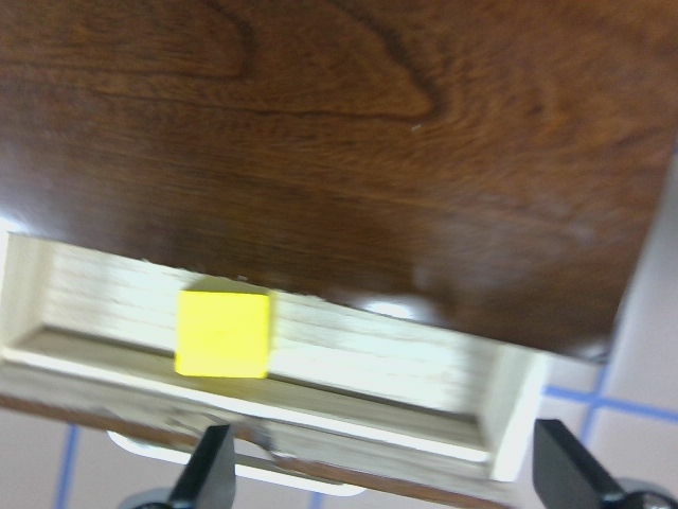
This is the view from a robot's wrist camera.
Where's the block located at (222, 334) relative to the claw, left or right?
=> For the block located at (222, 334), it's left.
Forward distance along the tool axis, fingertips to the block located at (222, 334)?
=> It's 5.6 inches.
